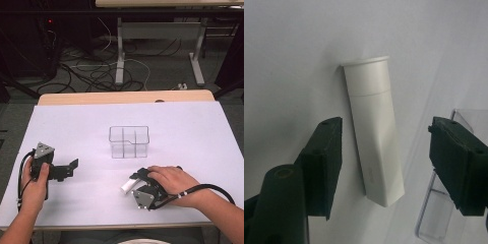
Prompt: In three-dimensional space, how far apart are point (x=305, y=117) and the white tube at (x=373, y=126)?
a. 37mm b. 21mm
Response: a.

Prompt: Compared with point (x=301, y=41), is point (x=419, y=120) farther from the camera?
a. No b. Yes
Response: b.

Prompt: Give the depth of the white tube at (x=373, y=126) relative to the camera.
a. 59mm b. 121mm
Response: b.

